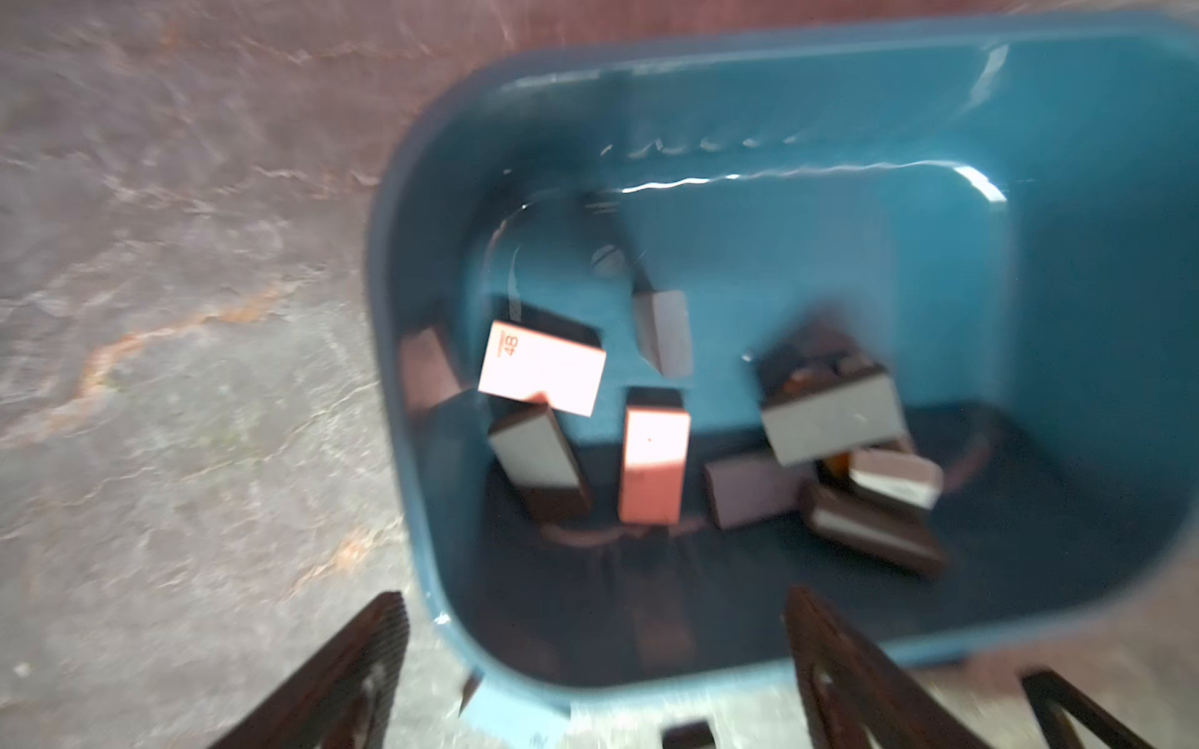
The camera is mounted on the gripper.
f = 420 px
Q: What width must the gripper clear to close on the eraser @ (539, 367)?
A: 0.024 m
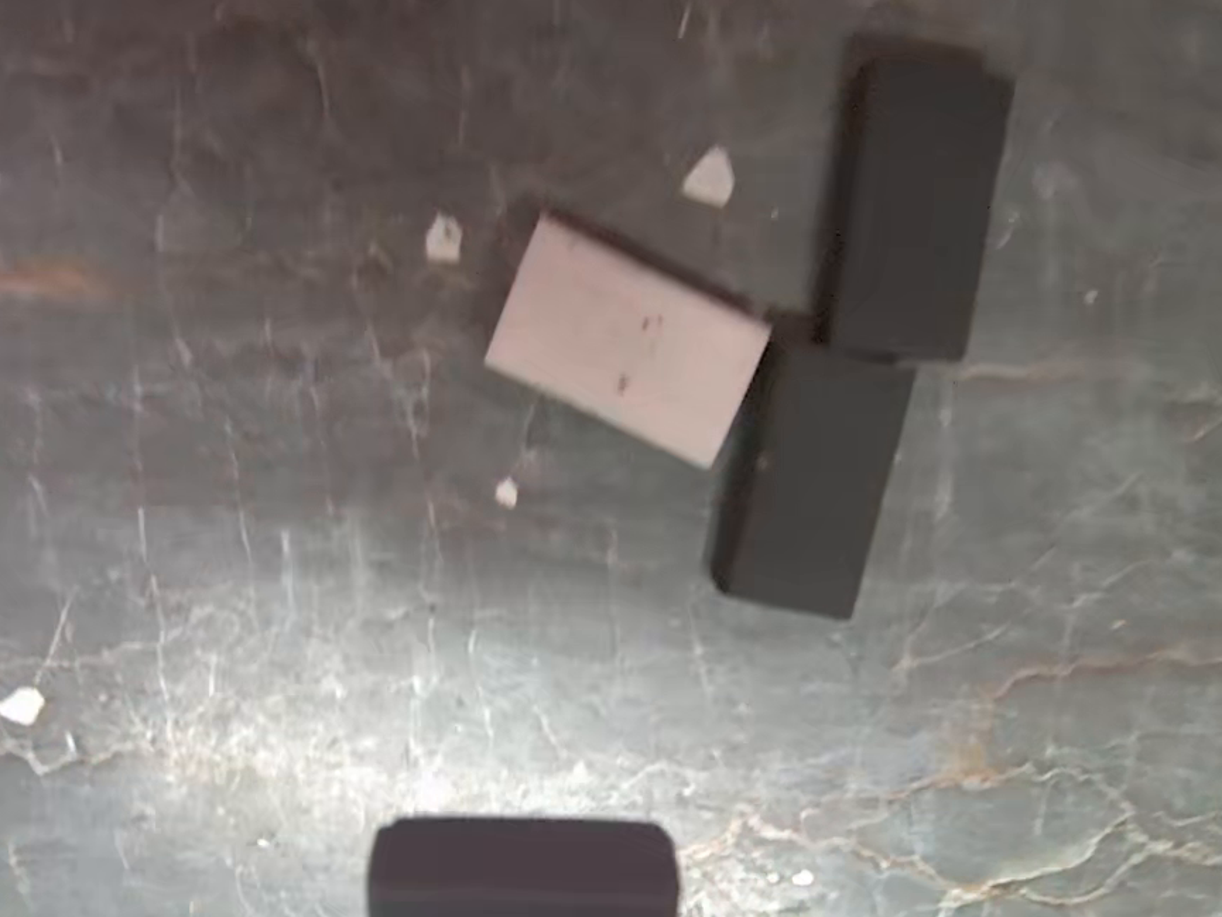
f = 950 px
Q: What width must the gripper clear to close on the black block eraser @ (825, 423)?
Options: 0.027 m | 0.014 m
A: 0.027 m
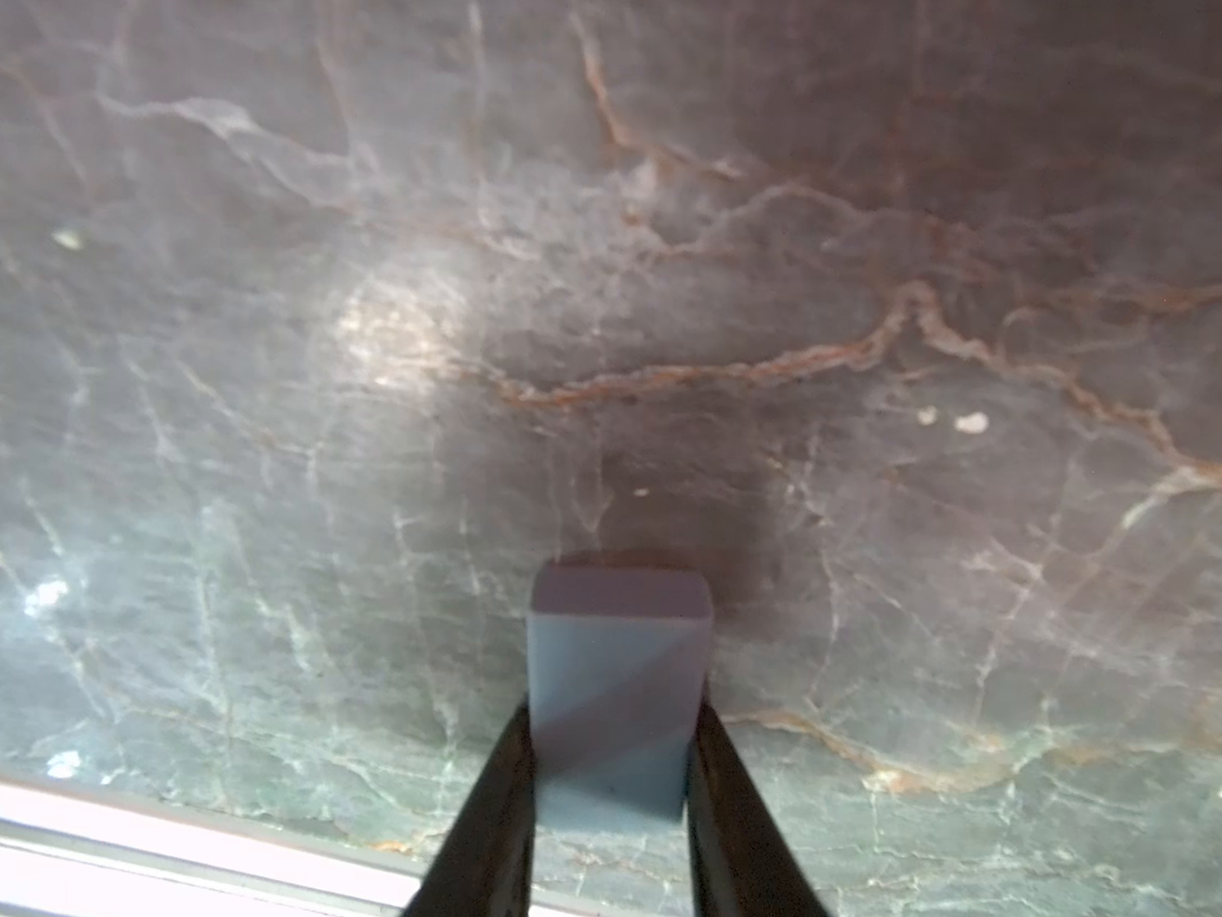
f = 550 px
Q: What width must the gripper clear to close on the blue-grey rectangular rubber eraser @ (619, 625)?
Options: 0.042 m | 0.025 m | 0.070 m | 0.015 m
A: 0.025 m
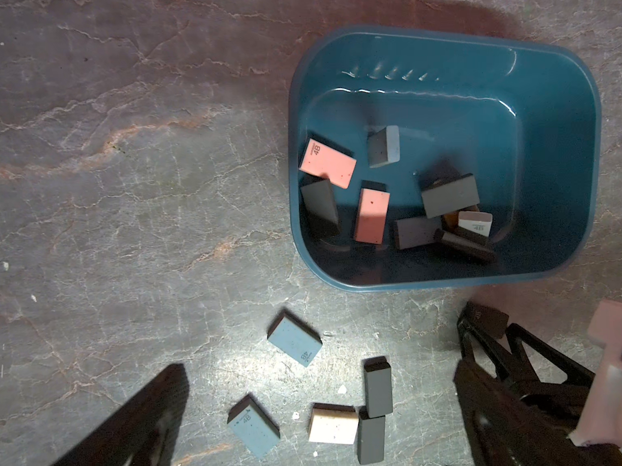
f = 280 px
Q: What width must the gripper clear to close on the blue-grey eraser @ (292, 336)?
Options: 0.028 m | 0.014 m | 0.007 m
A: 0.028 m
